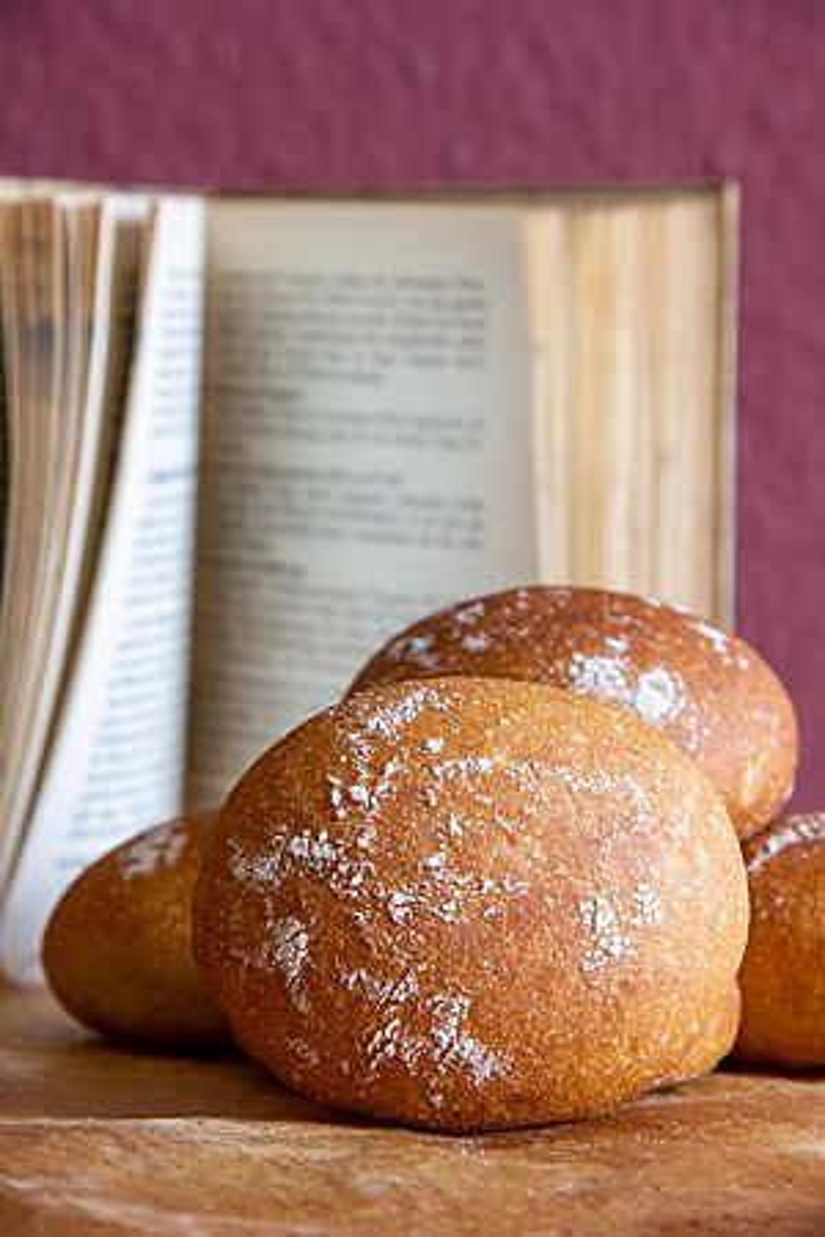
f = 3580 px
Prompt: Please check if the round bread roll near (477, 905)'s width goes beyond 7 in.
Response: No

